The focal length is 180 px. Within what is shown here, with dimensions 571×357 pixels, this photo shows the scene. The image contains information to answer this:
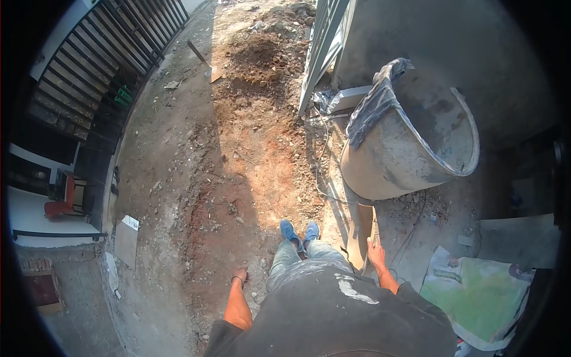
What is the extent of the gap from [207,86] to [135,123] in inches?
38.01

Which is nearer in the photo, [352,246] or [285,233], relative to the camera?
[352,246]

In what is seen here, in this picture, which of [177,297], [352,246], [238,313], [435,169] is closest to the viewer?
[238,313]

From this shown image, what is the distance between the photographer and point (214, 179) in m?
1.559

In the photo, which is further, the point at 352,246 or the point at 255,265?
the point at 255,265

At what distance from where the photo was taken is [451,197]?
1234 mm

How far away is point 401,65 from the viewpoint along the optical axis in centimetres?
56.7

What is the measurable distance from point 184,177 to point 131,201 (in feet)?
2.469

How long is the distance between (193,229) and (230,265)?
452mm

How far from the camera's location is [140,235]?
1.351m

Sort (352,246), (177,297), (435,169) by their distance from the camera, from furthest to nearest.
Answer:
(177,297) > (352,246) > (435,169)

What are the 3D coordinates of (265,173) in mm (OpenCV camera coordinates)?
(-197, -88, 1551)

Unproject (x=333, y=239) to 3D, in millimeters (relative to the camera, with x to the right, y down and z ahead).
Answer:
(350, 430, 1327)

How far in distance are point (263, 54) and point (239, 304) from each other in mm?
2155

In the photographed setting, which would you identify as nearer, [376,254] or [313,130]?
[376,254]

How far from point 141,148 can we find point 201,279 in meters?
1.483

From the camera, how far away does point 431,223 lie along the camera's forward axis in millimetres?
1225

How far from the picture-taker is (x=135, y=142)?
1444 mm

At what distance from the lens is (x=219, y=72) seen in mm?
1632

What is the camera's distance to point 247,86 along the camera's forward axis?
168.9 centimetres

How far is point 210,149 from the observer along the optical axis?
1575mm

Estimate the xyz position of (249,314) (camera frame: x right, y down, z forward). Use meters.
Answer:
(-0.105, 0.350, 0.390)

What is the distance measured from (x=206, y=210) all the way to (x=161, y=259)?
686 millimetres
